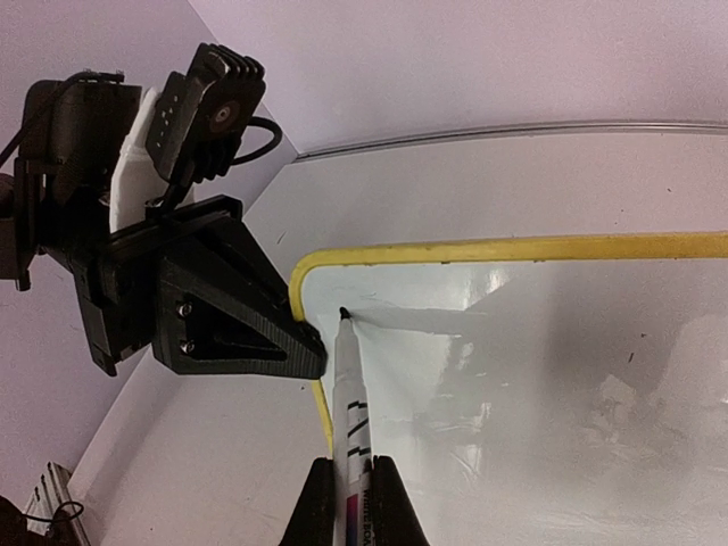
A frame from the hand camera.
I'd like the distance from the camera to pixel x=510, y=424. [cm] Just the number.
13.2

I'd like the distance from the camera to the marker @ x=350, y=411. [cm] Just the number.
10.3

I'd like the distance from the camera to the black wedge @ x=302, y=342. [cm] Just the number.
15.0

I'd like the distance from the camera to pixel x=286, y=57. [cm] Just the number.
58.5

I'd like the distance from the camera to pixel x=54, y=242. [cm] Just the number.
17.9

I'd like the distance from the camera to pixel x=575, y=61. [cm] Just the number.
37.7

